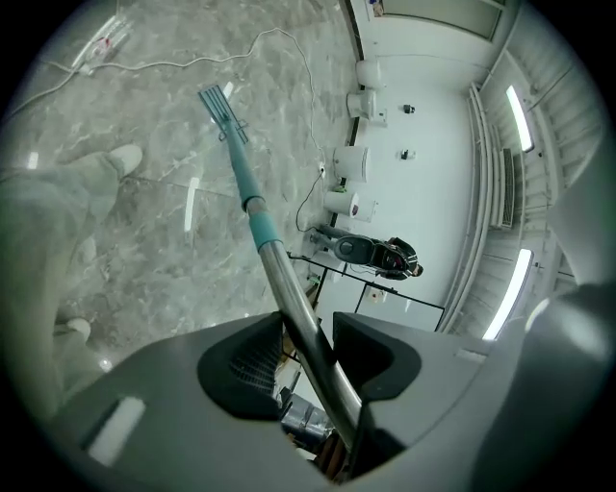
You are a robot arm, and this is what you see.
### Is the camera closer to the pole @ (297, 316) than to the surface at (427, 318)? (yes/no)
yes

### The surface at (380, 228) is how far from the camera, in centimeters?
244.3

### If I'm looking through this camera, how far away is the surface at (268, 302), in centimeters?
138.2

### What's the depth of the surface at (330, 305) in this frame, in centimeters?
288.1

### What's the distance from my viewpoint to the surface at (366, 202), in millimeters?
2128

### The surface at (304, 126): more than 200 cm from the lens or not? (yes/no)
no

